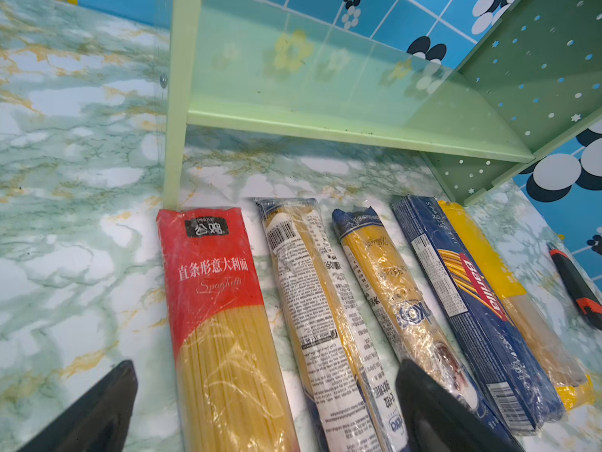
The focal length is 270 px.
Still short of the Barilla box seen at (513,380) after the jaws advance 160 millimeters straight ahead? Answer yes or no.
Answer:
no
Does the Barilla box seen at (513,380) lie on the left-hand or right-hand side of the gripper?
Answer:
Right for the Barilla box seen at (513,380).
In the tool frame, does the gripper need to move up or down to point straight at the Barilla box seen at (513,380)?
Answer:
Shift down.
